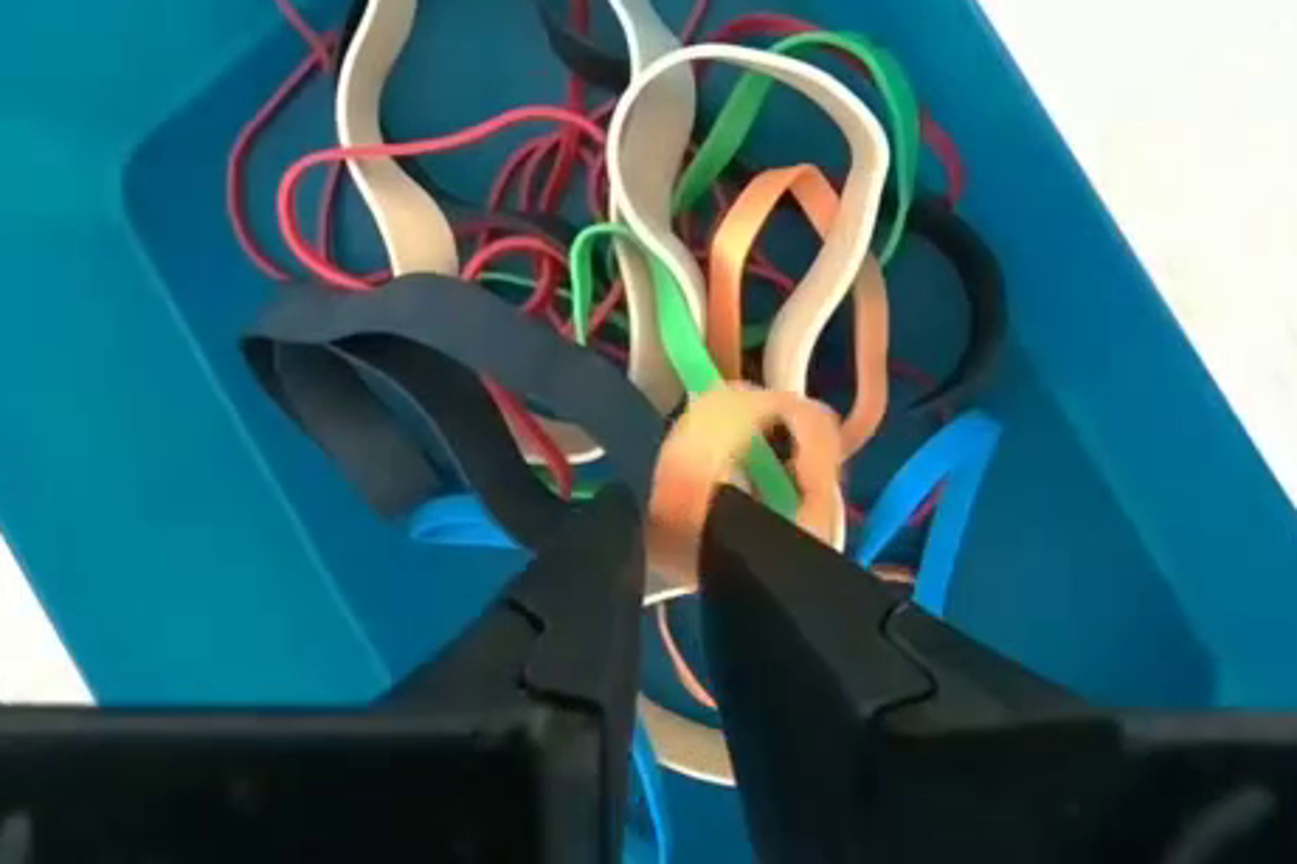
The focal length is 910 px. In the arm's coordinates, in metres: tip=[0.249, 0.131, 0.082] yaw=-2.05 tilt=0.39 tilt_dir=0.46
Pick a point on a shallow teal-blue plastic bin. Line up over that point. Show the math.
Shallow teal-blue plastic bin: at (9, 161)
Going straight down, the gripper lands at: (756, 398)
Gap right in the image ≈ -0.162 m
Gap up in the image ≈ 0.050 m
Image right, in the arm's axes = (cos(yaw), sin(yaw)) = (cos(-2.05), sin(-2.05)) = (-0.461, -0.887)
Image up, in the arm's axes = (-sin(yaw), cos(yaw)) = (0.887, -0.461)
Move = gap right × image right + gap up × image up = -0.162 × (-0.461, -0.887) + 0.050 × (0.887, -0.461) = (0.119, 0.121) m
Goal = tip + move = (0.249, 0.131) + (0.119, 0.121) = (0.368, 0.252) m
Distance to move = √(0.119² + 0.121²) = 0.170 m
Already lined up (within 0.02 m)? 0.170 ≥ 0.02, so no
